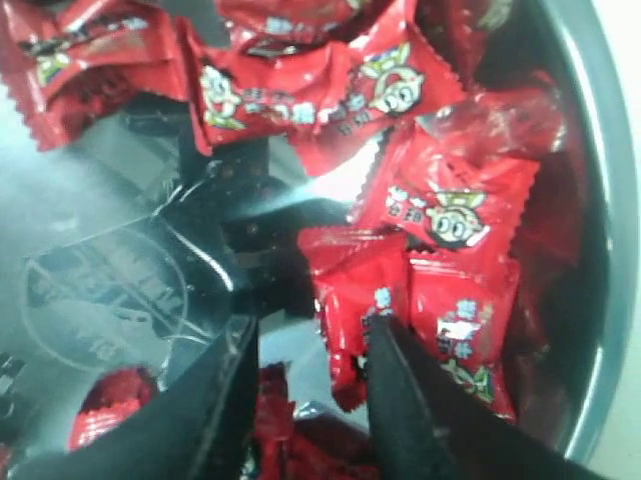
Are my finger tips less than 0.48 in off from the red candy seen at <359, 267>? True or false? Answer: false
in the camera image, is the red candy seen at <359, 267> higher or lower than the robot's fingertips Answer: higher
